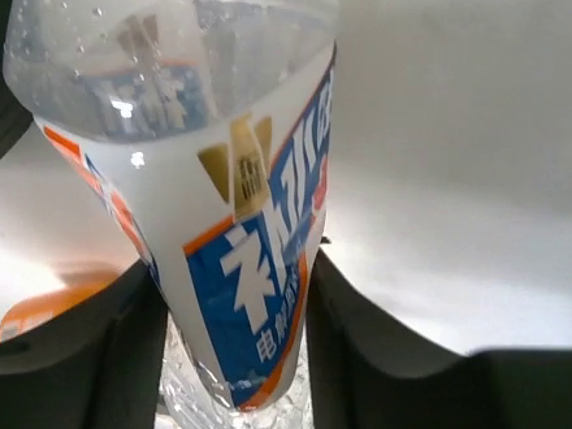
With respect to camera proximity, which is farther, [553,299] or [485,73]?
[553,299]

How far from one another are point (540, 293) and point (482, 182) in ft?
0.18

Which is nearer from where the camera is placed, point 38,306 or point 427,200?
point 427,200

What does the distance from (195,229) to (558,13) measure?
100 mm

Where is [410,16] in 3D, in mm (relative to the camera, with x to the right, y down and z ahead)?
(33, -52, 134)

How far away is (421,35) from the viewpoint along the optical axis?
13.6 cm

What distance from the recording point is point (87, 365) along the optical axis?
0.06 meters

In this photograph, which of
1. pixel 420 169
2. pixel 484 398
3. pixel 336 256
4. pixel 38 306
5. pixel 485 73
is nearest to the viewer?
pixel 484 398

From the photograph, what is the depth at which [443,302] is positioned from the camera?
21.4 cm

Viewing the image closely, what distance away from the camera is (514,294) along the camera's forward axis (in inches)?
7.63

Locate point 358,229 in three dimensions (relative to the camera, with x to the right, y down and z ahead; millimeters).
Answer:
(28, 6, 203)

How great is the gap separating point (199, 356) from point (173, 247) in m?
0.03

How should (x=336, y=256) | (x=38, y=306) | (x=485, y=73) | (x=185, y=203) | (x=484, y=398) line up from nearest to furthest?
(x=484, y=398), (x=185, y=203), (x=485, y=73), (x=336, y=256), (x=38, y=306)

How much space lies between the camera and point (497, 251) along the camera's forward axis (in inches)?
7.16

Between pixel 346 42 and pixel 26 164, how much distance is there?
20.6cm

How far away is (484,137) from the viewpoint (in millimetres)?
152

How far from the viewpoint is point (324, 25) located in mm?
141

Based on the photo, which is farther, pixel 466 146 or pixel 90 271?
pixel 90 271

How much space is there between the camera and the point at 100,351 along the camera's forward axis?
7.4 centimetres

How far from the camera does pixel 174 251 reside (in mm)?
90

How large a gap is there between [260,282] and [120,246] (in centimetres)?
22.0

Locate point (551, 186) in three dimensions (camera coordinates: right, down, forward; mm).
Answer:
(79, -8, 155)

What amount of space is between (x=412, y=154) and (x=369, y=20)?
4.7cm
